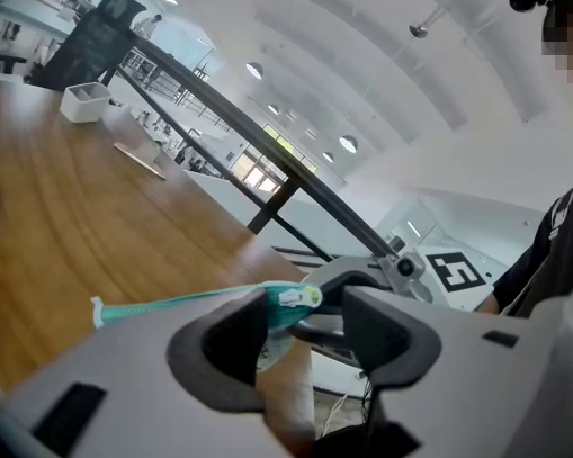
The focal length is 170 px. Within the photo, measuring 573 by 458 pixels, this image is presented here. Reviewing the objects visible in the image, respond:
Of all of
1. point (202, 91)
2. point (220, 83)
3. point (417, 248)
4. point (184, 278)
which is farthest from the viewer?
point (220, 83)

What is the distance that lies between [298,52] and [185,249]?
5245mm

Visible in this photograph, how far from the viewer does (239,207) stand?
2143mm

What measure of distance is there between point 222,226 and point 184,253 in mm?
181

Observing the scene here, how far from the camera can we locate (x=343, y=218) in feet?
2.089

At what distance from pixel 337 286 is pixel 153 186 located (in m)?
0.467

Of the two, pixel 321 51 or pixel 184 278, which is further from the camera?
pixel 321 51

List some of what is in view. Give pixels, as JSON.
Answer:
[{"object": "zipper pouch", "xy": [169, 307]}]

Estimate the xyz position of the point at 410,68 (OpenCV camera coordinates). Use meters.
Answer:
(2.029, -2.643, 1.602)

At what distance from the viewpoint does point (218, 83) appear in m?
4.256

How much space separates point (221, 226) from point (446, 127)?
405.4 centimetres

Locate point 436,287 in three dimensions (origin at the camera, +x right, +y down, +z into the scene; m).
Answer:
(0.135, 0.059, 0.121)

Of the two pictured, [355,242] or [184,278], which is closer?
[184,278]

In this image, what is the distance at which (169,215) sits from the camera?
0.350 metres

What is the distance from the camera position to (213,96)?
1.754 ft

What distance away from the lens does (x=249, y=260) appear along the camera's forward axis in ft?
1.501

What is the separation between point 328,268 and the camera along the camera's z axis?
0.164m

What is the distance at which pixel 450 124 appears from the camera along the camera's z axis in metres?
1.907
